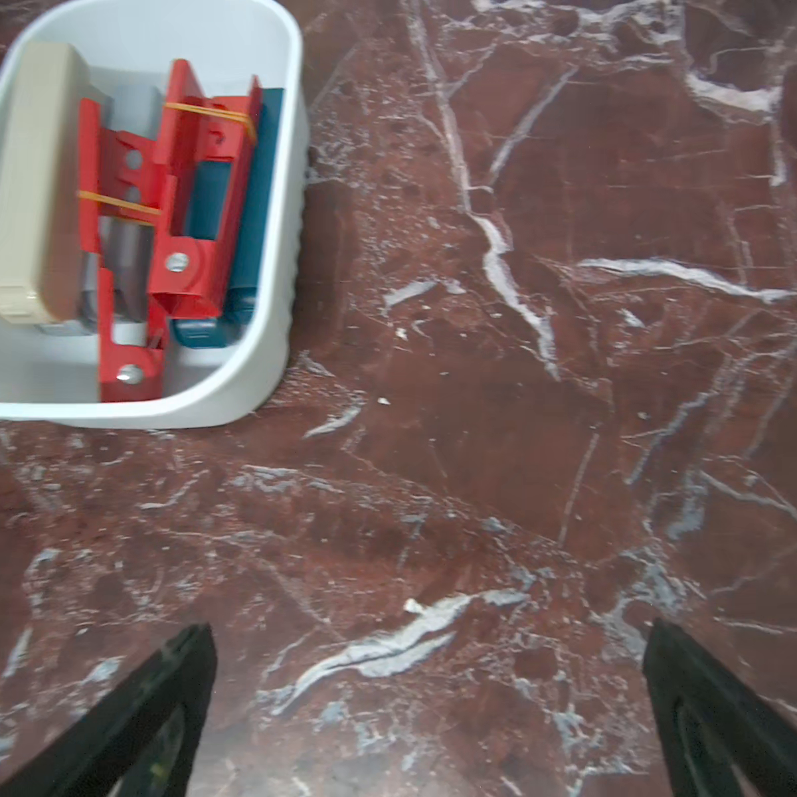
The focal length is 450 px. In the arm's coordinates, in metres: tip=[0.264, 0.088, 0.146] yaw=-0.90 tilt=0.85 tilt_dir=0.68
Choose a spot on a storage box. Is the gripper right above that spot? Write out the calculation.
Storage box: at (242, 393)
Going straight down, the gripper lands at: (431, 615)
Gap right in the image ≈ -0.089 m
Gap up in the image ≈ 0.090 m
Image right, in the arm's axes = (cos(yaw), sin(yaw)) = (cos(-0.90), sin(-0.90)) = (0.622, -0.783)
Image up, in the arm's axes = (-sin(yaw), cos(yaw)) = (0.783, 0.622)
Move = gap right × image right + gap up × image up = -0.089 × (0.622, -0.783) + 0.090 × (0.783, 0.622) = (0.015, 0.126) m
New position = tip + move = (0.264, 0.088) + (0.015, 0.126) = (0.279, 0.214) m
Length of the move = √(0.015² + 0.126²) = 0.127 m
Lined up (within 0.02 m)? 0.127 ≥ 0.02, so no
